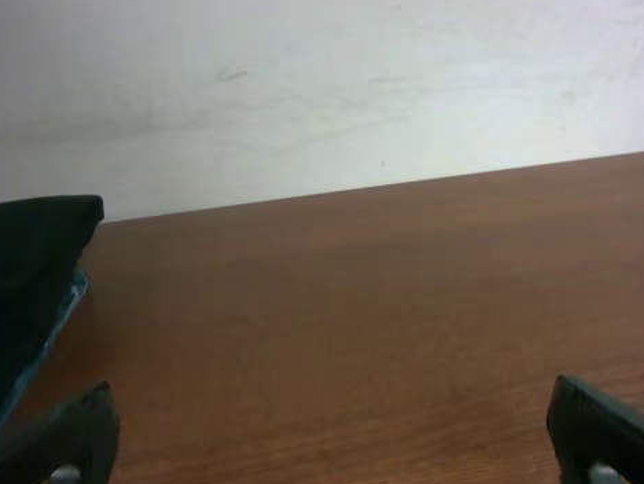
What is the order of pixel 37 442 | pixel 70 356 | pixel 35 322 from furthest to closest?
pixel 70 356 > pixel 35 322 > pixel 37 442

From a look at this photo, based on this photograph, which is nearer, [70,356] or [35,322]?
[35,322]

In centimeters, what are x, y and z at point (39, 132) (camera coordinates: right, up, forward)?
(-35.2, 13.6, 56.3)

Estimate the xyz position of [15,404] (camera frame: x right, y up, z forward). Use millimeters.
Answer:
(-231, -123, 340)

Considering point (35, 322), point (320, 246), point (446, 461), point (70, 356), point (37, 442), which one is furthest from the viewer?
point (320, 246)

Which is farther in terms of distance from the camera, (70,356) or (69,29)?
(69,29)

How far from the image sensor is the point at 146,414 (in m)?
0.322

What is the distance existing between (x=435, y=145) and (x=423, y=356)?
363mm

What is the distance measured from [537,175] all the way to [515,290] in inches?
11.29

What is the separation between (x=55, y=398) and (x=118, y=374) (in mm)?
46

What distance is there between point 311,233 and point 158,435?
0.953 ft

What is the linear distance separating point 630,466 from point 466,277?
0.369 metres

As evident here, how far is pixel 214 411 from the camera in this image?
31.7 cm

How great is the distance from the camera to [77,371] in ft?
1.211

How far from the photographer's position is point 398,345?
355 millimetres

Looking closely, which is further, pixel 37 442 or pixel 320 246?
pixel 320 246

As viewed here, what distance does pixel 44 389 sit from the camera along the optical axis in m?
0.354

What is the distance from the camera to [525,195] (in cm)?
56.5

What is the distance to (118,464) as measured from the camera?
0.946 feet

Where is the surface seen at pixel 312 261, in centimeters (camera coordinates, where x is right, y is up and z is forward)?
(-1.0, -2.1, 48.2)

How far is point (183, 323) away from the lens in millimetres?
411

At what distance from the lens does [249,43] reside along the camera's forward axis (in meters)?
0.535

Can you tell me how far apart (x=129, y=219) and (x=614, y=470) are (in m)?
0.641
